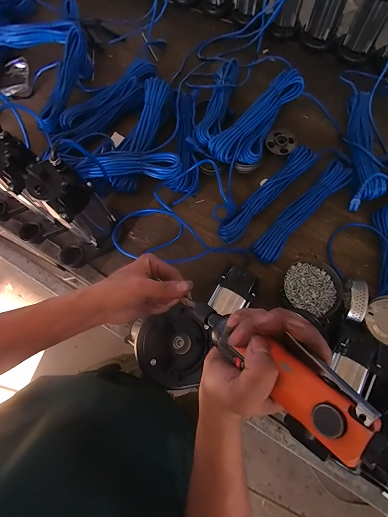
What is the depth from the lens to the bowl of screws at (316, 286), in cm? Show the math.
Opposite edges: (281, 290), (343, 290)
Physical size across the line of sight ≈ 14.7 cm
Size in the image = 343 - 281 = 62 px
Focal length ≈ 260 px
Distance = focal length · physical size / size in the image = 260 · 14.7 / 62 = 61.6 cm
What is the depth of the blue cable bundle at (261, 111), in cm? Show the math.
Opposite edges: (216, 160), (303, 79)
Physical size across the line of sight ≈ 32.7 cm
Size in the image = √((303 - 216)² + (160 - 79)²) = 119 px
Distance = focal length · physical size / size in the image = 260 · 32.7 / 119 = 71.4 cm
